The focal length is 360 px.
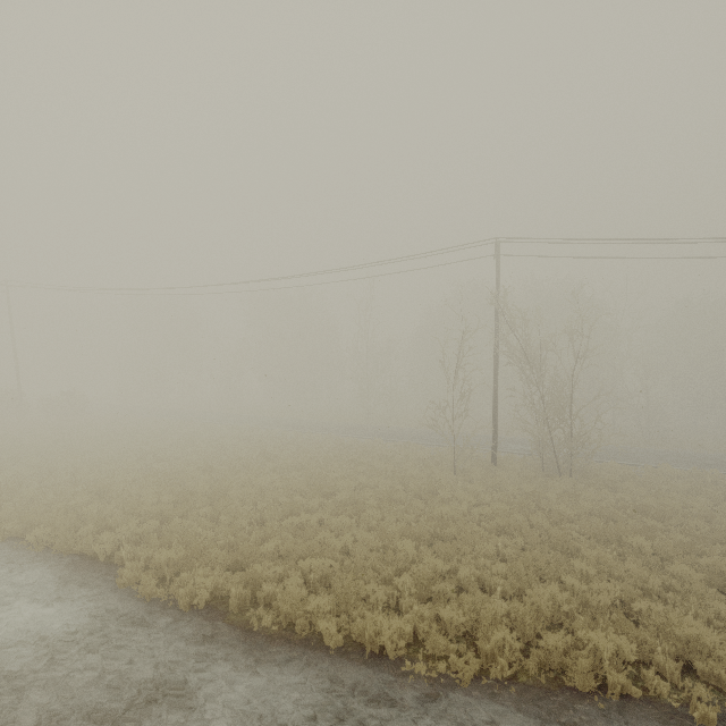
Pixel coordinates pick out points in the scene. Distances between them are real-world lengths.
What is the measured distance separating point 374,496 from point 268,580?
6.56 metres

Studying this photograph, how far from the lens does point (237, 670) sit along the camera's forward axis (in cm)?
616

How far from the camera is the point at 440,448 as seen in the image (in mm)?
25031

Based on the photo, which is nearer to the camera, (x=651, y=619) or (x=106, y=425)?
(x=651, y=619)

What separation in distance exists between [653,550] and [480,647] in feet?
25.5

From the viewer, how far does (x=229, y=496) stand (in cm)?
1345

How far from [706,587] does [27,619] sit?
599 inches

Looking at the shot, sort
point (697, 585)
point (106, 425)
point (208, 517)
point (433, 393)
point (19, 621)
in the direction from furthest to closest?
point (433, 393) > point (106, 425) > point (208, 517) > point (697, 585) > point (19, 621)

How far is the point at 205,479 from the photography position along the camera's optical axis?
15539mm

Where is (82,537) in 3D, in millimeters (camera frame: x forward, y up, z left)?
(10117, -4853, 7825)

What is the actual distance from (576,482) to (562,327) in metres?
27.7

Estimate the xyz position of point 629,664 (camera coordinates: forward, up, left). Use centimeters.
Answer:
(649, -539, -476)

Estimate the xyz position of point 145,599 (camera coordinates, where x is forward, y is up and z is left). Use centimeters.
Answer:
(793, -516, 474)

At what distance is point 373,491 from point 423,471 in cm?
412

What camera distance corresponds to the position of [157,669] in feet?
20.2

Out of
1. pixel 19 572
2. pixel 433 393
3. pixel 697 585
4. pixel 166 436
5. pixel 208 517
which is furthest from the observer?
pixel 433 393

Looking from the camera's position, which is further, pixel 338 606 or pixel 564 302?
pixel 564 302

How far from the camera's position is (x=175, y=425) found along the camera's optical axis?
29656mm

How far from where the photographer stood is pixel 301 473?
1734 centimetres

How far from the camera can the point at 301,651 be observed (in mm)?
6570
